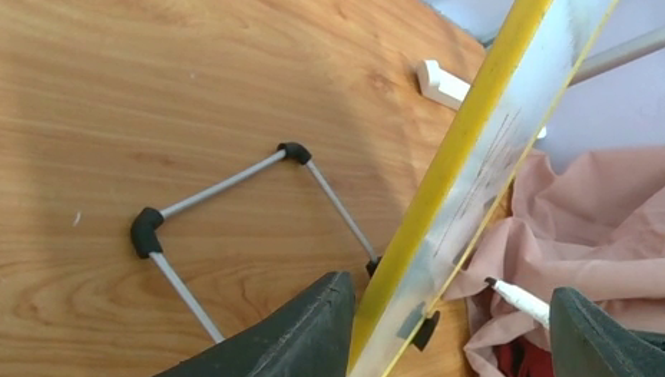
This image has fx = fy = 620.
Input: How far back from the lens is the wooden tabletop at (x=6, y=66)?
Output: 29.1 cm
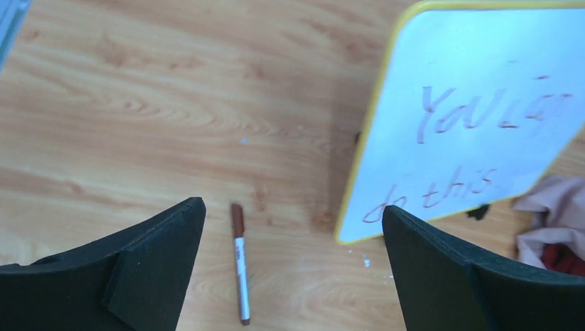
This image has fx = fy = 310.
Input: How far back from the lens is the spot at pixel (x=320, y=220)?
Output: 41.3 cm
